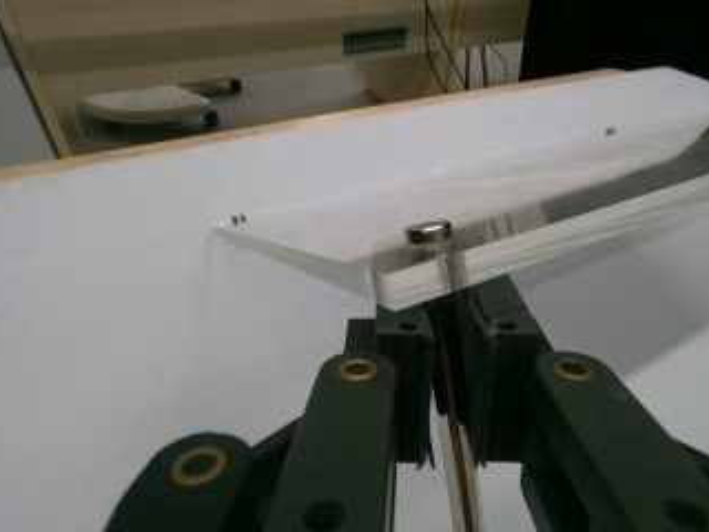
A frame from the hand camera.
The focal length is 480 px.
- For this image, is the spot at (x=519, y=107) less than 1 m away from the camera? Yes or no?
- yes
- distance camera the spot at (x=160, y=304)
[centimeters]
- ~24.5 cm
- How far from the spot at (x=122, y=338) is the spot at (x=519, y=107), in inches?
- ~15.2 in
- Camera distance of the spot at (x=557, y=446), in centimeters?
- ~6.1 cm
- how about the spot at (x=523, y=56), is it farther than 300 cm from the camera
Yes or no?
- no
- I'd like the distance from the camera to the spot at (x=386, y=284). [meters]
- ~0.080 m
